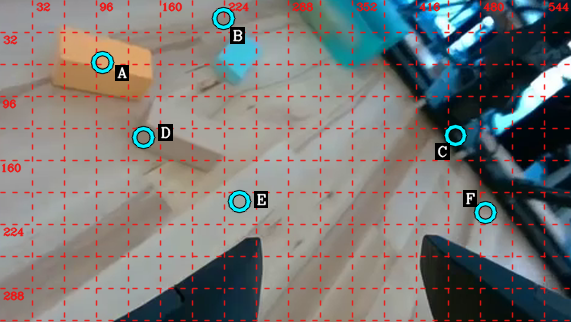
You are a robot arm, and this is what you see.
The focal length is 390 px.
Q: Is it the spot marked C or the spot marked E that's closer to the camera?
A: the spot marked E
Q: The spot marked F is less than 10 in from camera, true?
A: no
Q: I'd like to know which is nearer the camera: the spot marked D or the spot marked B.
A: the spot marked D
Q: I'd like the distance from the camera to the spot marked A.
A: 11.2 in
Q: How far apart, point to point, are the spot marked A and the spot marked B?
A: 7.4 in
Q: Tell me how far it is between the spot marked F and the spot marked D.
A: 20.8 in
